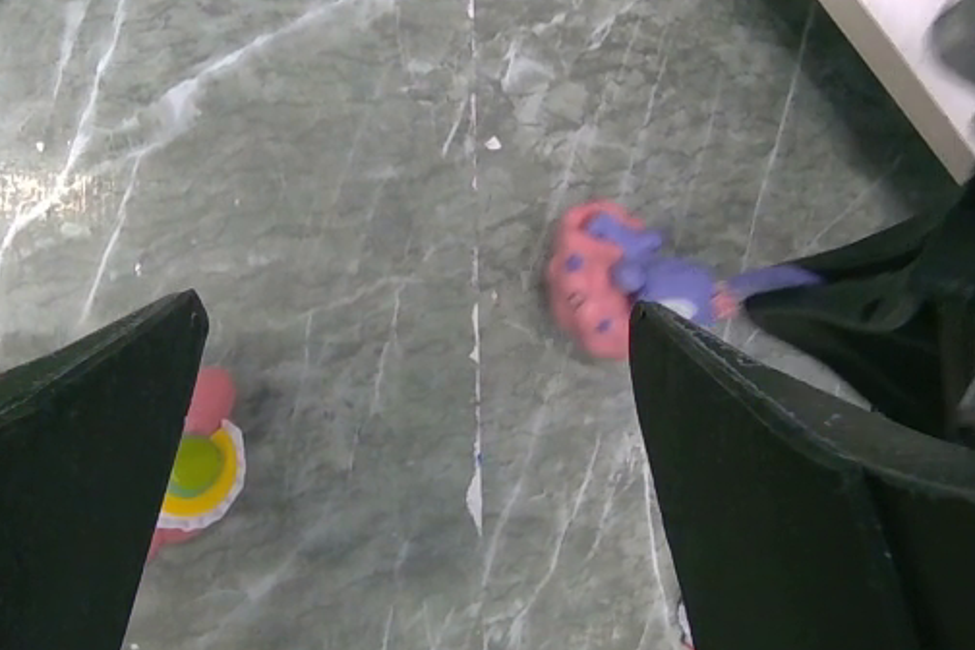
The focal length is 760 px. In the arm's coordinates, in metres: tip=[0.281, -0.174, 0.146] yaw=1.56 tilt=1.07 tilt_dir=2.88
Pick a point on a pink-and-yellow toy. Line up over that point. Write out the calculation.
Pink-and-yellow toy: pixel (198, 467)
Going straight down, the gripper lands at: (271, 318)
Error right in the image: about -0.030 m
Error up in the image: about -0.041 m
Image right, in the arm's axes = (cos(yaw), sin(yaw)) = (cos(1.56), sin(1.56)) = (0.011, 1.000)
Image up, in the arm's axes = (-sin(yaw), cos(yaw)) = (-1.000, 0.011)
Move = error right * image right + error up * image up = -0.030 * (0.011, 1.000) + (-0.041) * (-1.000, 0.011) = (0.041, -0.030) m
Target = tip + move = (0.281, -0.174) + (0.041, -0.030) = (0.322, -0.204) m
Length of the move = sqrt(0.041^2 + (-0.030)^2) = 0.051 m
Already lined up (within 0.02 m)? 0.051 >= 0.02, so no
